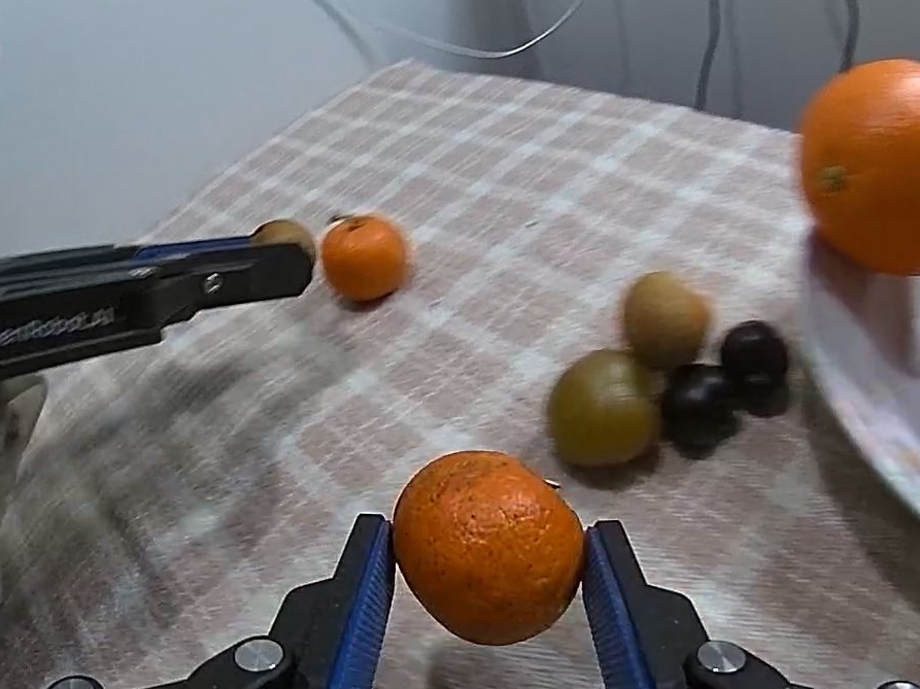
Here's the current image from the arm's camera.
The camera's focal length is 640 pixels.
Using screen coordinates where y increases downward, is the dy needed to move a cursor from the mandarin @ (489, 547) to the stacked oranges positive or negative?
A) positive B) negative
B)
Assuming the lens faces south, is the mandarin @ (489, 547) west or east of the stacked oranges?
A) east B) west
A)
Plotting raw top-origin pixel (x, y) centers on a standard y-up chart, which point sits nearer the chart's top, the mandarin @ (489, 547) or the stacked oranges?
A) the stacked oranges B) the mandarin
B)
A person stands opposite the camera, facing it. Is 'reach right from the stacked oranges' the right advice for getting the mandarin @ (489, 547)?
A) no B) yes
B)
